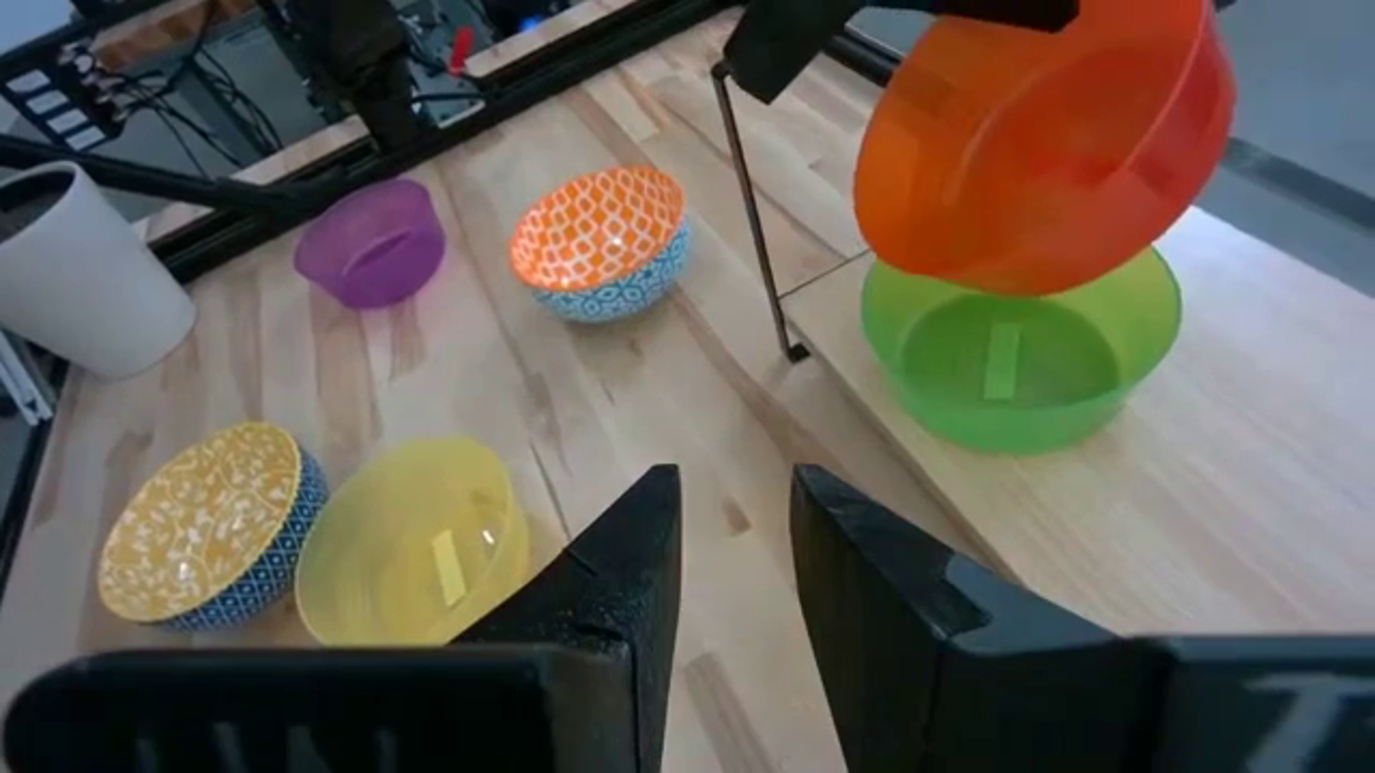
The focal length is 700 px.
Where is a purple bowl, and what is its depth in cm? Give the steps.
Pixel: (340, 250)
Endpoints: (302, 274), (437, 224)
Size in the image = √((437 - 302)² + (274 - 224)²) = 144 px
Actual size ≈ 11.1 cm
Depth = focal length × actual size / size in the image = 700 × 11.1 / 144 = 54.0 cm
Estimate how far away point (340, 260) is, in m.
0.584
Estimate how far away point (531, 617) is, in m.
0.062
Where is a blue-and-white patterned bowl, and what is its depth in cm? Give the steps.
Pixel: (613, 301)
Endpoints: (558, 314), (688, 253)
Size in the image = √((688 - 558)² + (314 - 253)²) = 144 px
Actual size ≈ 9.0 cm
Depth = focal length × actual size / size in the image = 700 × 9.0 / 144 = 43.8 cm
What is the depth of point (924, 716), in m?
0.065
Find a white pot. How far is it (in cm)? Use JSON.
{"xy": [97, 303], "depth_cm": 54.2}
